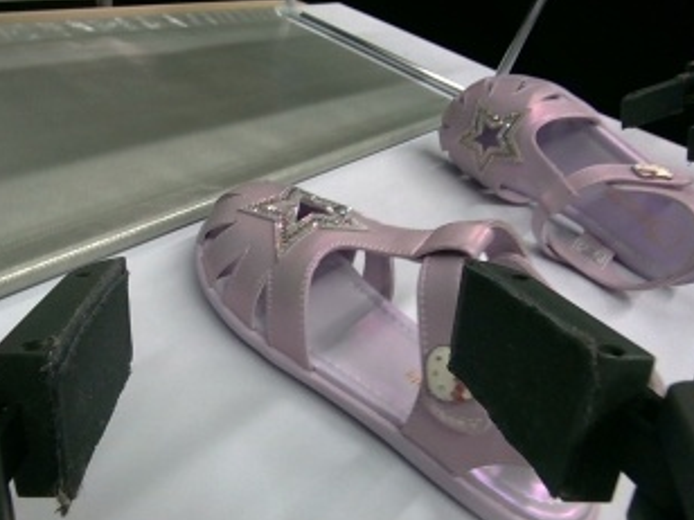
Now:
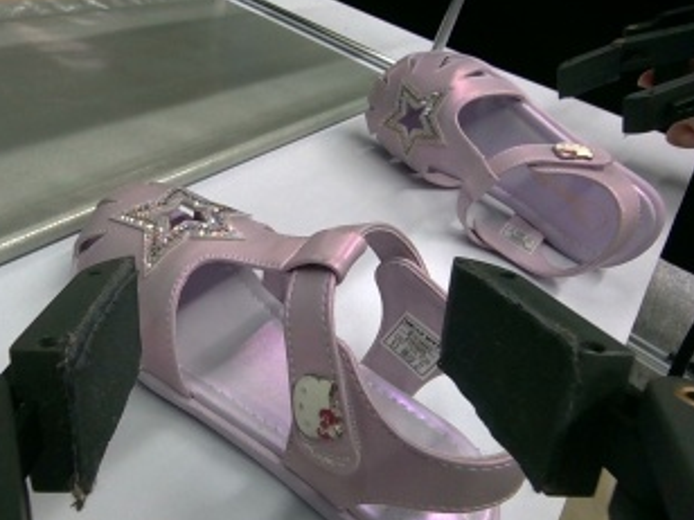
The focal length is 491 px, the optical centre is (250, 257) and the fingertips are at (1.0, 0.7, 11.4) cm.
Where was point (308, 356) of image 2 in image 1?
[441, 330]
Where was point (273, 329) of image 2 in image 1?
[376, 318]
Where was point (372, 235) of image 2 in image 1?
[494, 229]
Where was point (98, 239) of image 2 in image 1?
[226, 228]
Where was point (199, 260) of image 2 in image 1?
[330, 246]
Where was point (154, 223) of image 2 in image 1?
[283, 215]
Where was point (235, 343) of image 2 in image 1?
[344, 328]
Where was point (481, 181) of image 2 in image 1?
[558, 197]
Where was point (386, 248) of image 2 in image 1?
[497, 244]
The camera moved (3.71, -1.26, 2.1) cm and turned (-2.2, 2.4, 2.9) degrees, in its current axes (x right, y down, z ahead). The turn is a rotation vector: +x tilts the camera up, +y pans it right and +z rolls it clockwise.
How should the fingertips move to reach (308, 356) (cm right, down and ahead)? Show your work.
Same point in image 1: (441, 330)
Lens distortion: small
Without the rotation = (441, 330) rotated by (2.2, -2.4, -2.9) degrees = (420, 301)
Parallax in x = 420 − 308 = 112 px
Pixels from centre = 420 − 250 = 170 px
Depth = (focal length × move right − pixels from centre × move ahead) / parallax = (491 × 3.71 − 170 × 2.1) / 112 = (1821.61 − 357) / 112 = 1464.61 / 112 = 13.1 cm
Right of the camera = (x − centre x) × depth / focal length = (308 − 250) × 13.1 / 491 = 1.5 cm
Down from the camera = (y − centre y) × depth / focal length = (356 − 257) × 13.1 / 491 = 2.6 cm
From the fingertips = (right, down, depth) − fingertips = (1.5, 2.6, 13.1) − (1.0, 0.7, 11.4) = (0.5, 1.9, 1.7) cm
Would the fingertips close on that exact spot? no
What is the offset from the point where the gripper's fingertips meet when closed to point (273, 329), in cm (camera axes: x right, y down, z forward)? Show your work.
Same point in image 1: (376, 318)
Lens distortion: small
Without the rotation = (376, 318) rotated by (2.2, -2.4, -2.9) degrees = (356, 293)
Parallax in x = 356 − 273 = 83 px
Pixels from centre = 356 − 250 = 106 px
Depth = (focal length × move right − pixels from centre × move ahead) / parallax = (491 × 3.71 − 106 × 2.1) / 83 = (1821.61 − 222.6) / 83 = 1599.01 / 83 = 19.3 cm
Right of the camera = (x − centre x) × depth / focal length = (273 − 250) × 19.3 / 491 = 0.9 cm
Down from the camera = (y − centre y) × depth / focal length = (329 − 257) × 19.3 / 491 = 2.8 cm
From the fingertips = (right, down, depth) − fingertips = (0.9, 2.8, 19.3) − (1.0, 0.7, 11.4) = (-0.1, 2.1, 7.9) cm
Would the fingertips close on that exact spot? no
